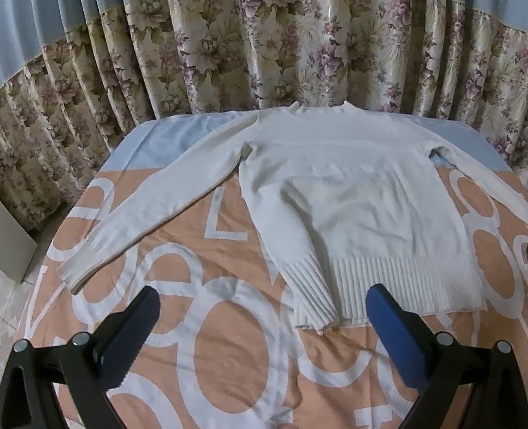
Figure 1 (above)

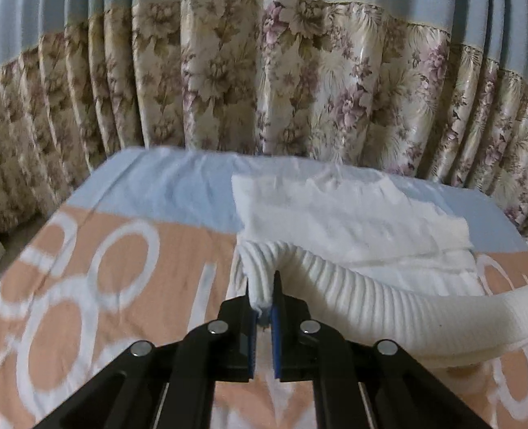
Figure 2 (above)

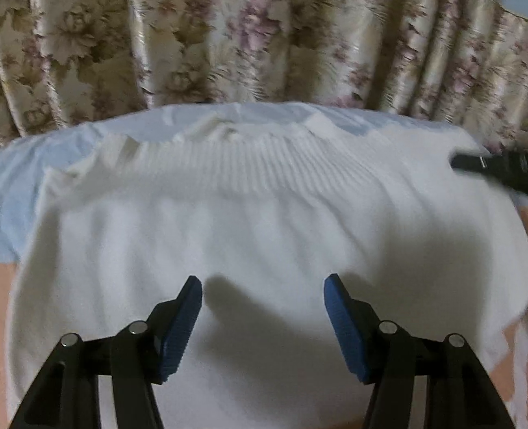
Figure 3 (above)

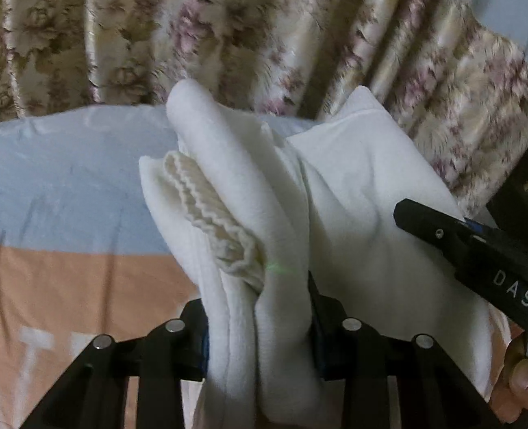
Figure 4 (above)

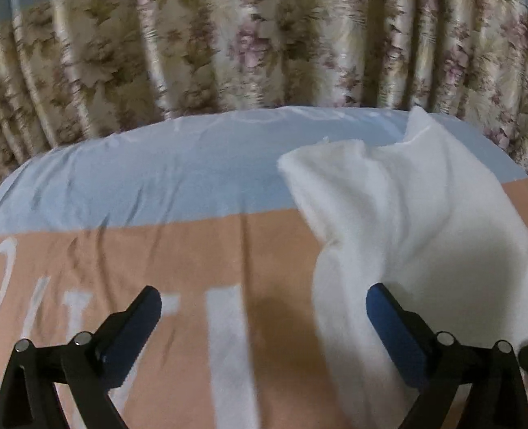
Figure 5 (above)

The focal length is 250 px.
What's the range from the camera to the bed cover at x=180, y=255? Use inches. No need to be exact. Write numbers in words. eight inches
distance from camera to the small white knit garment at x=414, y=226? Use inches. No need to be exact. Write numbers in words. six inches
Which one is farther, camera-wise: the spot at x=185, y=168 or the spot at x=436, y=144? the spot at x=185, y=168
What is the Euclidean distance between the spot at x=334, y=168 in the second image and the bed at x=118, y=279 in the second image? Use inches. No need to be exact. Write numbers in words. eighteen inches
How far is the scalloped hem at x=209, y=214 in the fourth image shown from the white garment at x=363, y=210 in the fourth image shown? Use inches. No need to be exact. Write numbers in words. four inches
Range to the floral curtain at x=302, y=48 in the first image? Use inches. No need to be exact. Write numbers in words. twenty-seven inches
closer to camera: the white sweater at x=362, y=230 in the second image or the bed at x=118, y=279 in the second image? the bed
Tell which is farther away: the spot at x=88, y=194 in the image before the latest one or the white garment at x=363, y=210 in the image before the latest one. the spot at x=88, y=194 in the image before the latest one
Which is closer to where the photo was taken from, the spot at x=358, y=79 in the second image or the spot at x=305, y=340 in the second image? the spot at x=305, y=340 in the second image
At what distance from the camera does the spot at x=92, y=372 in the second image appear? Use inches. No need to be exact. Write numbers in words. seven inches
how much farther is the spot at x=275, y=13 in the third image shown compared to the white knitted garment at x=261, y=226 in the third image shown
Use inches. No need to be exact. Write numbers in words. six inches
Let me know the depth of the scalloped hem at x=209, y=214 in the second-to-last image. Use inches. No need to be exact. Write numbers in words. three inches
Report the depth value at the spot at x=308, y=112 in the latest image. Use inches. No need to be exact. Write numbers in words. fifteen inches
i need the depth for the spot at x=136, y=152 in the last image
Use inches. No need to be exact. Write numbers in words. thirteen inches
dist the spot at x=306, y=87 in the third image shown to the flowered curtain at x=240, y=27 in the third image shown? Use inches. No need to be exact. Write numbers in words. nine inches
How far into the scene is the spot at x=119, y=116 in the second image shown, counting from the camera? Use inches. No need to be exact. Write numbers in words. twenty-six inches
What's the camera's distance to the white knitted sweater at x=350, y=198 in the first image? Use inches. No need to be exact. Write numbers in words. fourteen inches
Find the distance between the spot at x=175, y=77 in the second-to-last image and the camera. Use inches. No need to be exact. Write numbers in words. seventeen inches
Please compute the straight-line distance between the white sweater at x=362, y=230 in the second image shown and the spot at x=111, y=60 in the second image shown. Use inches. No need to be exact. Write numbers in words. thirty-one inches
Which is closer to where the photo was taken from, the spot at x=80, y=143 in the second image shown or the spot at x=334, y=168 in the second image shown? the spot at x=334, y=168 in the second image shown
